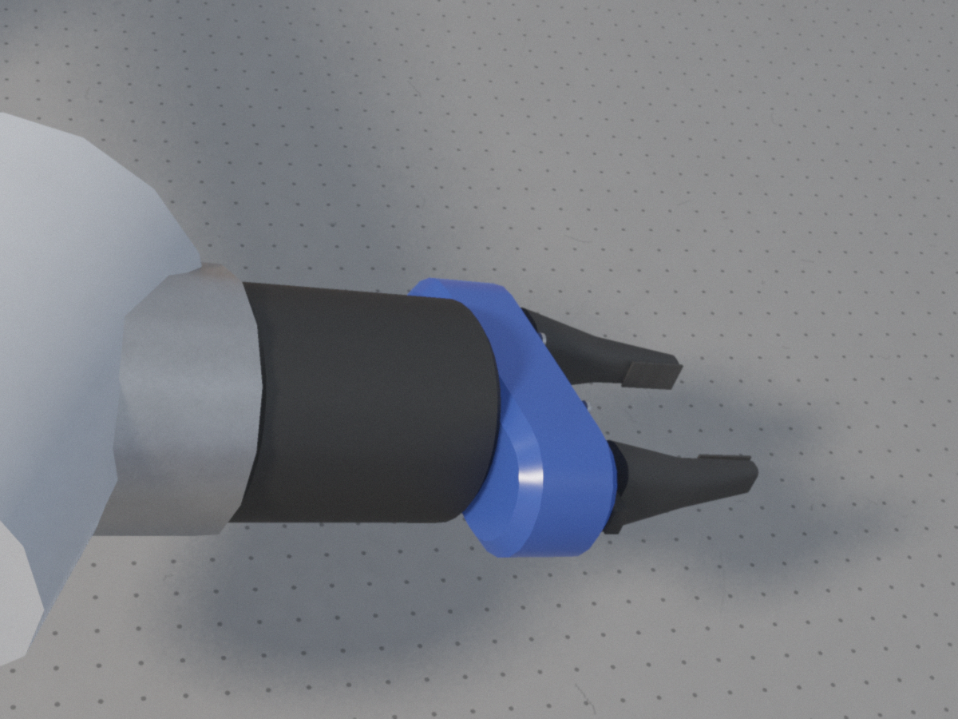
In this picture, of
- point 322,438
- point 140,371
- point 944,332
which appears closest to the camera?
point 140,371

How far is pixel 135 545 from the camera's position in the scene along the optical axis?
60.2cm

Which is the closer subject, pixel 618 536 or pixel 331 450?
pixel 331 450

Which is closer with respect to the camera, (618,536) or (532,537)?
(532,537)

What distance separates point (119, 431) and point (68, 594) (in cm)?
20.0

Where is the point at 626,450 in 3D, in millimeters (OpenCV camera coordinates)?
(44, 27, 483)

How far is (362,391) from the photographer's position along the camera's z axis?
1.439ft

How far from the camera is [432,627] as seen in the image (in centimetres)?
60.3

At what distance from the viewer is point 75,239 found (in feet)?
1.319

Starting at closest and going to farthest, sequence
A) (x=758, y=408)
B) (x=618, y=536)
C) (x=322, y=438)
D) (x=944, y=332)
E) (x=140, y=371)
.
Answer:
1. (x=140, y=371)
2. (x=322, y=438)
3. (x=618, y=536)
4. (x=758, y=408)
5. (x=944, y=332)

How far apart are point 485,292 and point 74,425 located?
167 millimetres

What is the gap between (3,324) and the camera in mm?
376

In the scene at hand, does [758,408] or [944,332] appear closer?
[758,408]

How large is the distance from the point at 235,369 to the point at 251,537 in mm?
210

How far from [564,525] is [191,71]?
0.432 meters

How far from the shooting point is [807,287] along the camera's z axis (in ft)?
2.580

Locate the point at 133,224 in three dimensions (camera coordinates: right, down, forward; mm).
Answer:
(-89, -35, 416)

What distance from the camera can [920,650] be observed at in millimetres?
642

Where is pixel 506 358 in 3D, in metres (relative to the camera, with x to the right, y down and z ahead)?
(0.008, 0.000, 0.484)

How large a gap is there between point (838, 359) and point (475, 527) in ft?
1.090

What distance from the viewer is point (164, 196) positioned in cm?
73.9

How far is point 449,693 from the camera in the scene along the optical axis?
1.916 feet

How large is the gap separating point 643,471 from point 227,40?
1.449 feet
